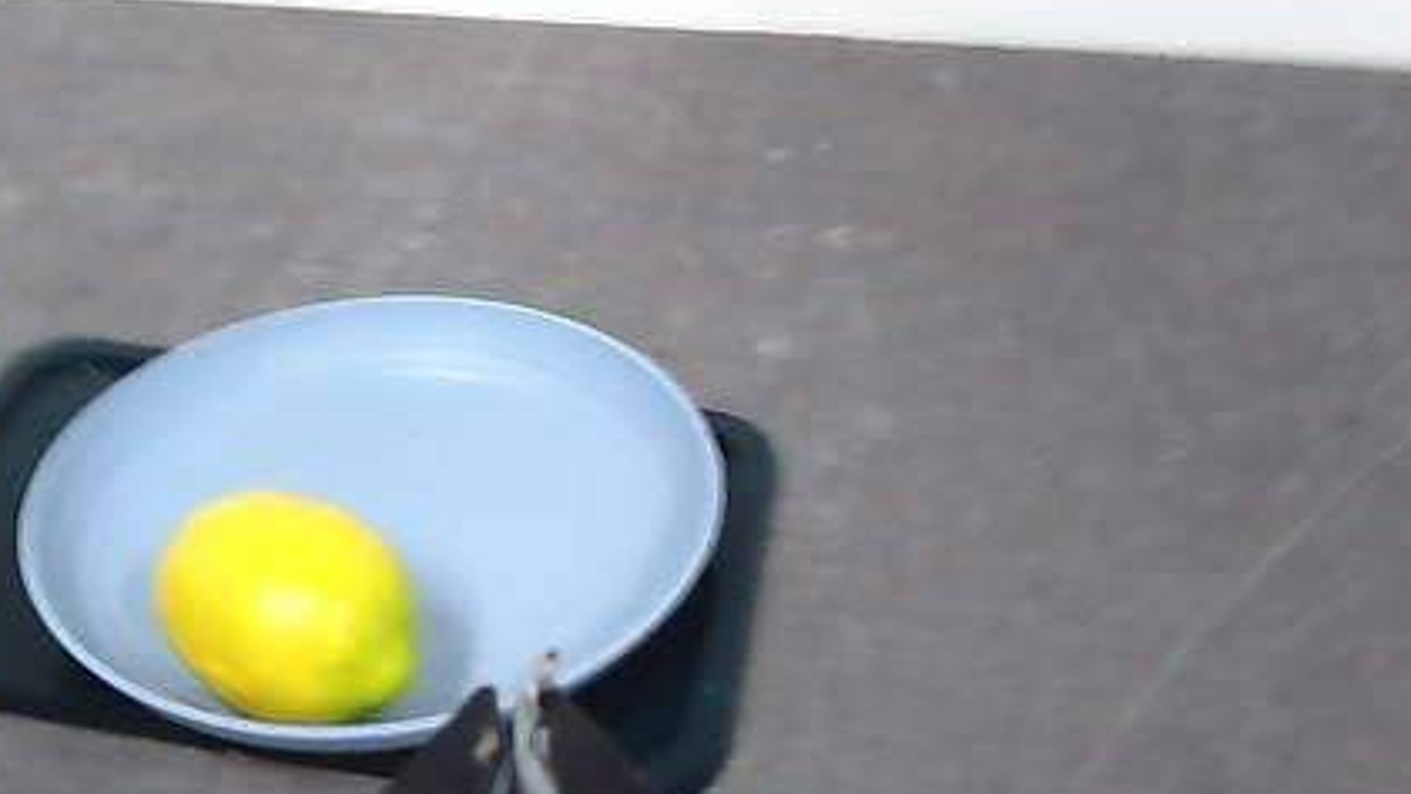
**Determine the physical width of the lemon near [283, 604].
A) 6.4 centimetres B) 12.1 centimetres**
A

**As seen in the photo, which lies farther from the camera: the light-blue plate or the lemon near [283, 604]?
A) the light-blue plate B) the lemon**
A

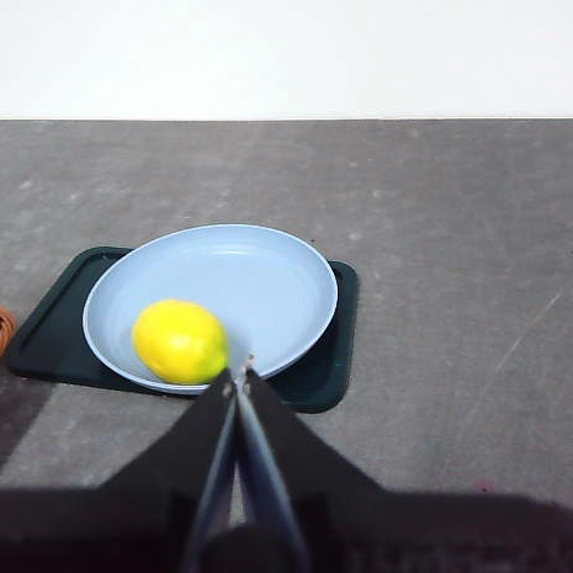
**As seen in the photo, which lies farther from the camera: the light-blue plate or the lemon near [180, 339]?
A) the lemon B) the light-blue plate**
B

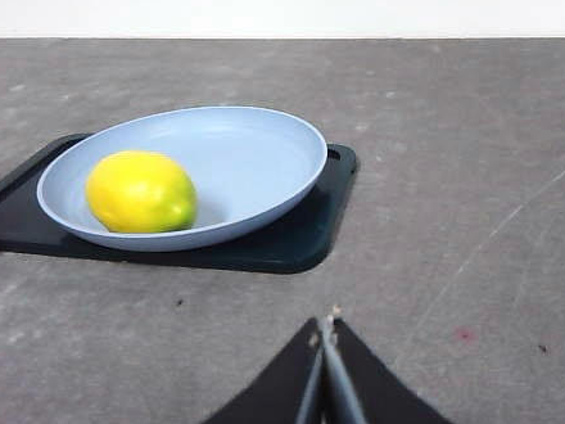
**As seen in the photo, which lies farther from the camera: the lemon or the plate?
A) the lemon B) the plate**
B

